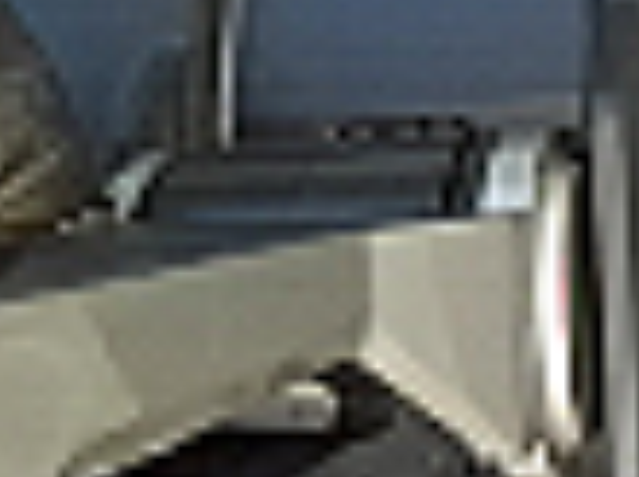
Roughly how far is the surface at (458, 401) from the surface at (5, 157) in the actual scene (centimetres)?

Roughly 13.7 centimetres in a straight line.

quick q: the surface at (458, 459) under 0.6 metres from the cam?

yes

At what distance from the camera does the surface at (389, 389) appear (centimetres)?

Roughly 28.8 centimetres.

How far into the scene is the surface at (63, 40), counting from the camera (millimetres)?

514 millimetres from the camera.

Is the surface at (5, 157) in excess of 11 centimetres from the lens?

yes

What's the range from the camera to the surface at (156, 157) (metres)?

The camera is 0.403 metres from the surface at (156, 157).

